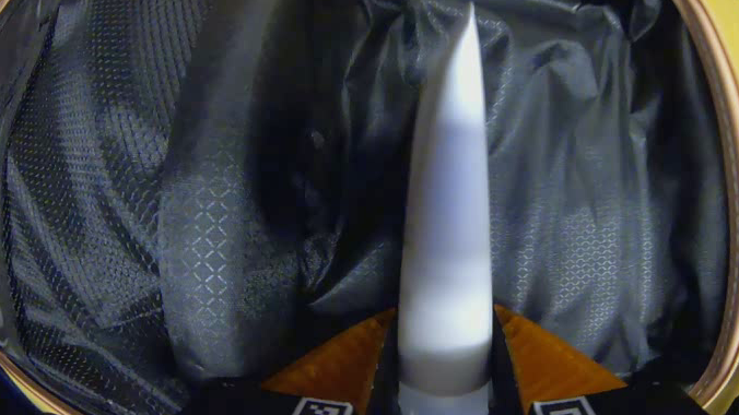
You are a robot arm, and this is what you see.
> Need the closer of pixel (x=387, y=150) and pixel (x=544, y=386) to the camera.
pixel (x=544, y=386)
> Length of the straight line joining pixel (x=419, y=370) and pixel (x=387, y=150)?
10.2 cm
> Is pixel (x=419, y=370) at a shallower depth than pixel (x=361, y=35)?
yep
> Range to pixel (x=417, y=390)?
10.1 cm
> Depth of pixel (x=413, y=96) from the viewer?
15.0 cm
